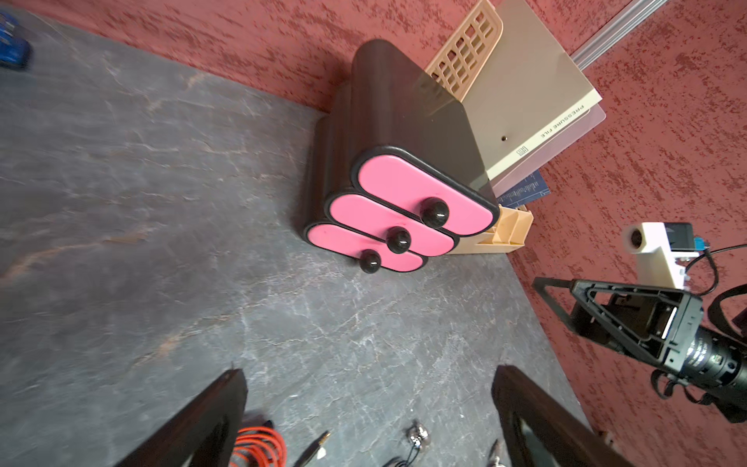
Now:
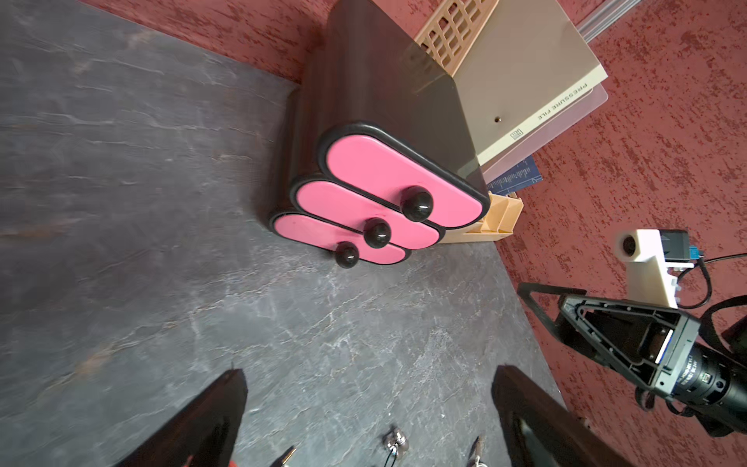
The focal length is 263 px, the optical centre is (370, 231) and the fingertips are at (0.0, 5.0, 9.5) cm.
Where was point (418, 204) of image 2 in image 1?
[435, 213]
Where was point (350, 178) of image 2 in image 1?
[377, 191]
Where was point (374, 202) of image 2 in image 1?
[396, 212]
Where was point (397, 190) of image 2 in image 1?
[417, 201]
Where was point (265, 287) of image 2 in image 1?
[300, 288]
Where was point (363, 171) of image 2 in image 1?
[388, 185]
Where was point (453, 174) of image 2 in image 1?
[466, 186]
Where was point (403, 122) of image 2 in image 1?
[422, 144]
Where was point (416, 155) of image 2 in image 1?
[434, 170]
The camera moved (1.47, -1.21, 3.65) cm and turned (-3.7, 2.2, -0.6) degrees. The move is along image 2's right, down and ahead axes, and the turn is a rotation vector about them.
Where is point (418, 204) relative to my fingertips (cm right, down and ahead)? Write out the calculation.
In image 1: (435, 213)
Lens distortion: small
Without the rotation = (435, 213) rotated by (3.7, -2.2, 0.6) degrees = (425, 197)
Shift in x = 425 - 418 = 7 px, too small to triangulate
Depth by eye ~ 23.4 cm
Right of the camera ~ 4.2 cm
Down from the camera ~ -2.2 cm
Offset = (right, down, depth) - fingertips = (4.2, -2.2, 23.4) - (0.0, 5.0, 9.5) = (4.2, -7.2, 13.9) cm
Would closing now pinch that exact spot? no
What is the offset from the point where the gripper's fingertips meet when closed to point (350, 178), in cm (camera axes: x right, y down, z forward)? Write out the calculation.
In image 1: (377, 191)
Lens distortion: small
Without the rotation = (377, 191) rotated by (3.7, -2.2, 0.6) degrees = (367, 173)
Shift in x = 367 - 350 = 17 px
Pixels from centre = 367 - 370 = -3 px
Depth = (focal length * move right - pixels from centre * move ahead) / shift = (263 * 1.47 - (-3) * 3.65) / 17 = (386.61 - (-10.95)) / 17 = 397.56 / 17 = 23.4 cm
Right of the camera ~ -1.8 cm
Down from the camera ~ -4.5 cm
Offset = (right, down, depth) - fingertips = (-1.8, -4.5, 23.4) - (0.0, 5.0, 9.5) = (-1.8, -9.5, 13.9) cm
Would closing now pinch that exact spot? no
